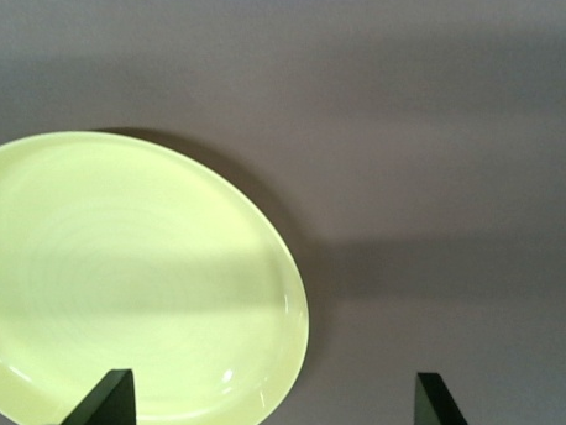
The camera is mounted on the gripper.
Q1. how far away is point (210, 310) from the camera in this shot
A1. roughly 0.246 m

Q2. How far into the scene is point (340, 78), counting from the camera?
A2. roughly 0.201 m

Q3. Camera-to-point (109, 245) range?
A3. roughly 0.237 m

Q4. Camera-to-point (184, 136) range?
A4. roughly 0.216 m

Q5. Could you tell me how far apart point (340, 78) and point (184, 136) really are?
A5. roughly 0.073 m

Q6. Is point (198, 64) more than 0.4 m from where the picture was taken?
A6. no

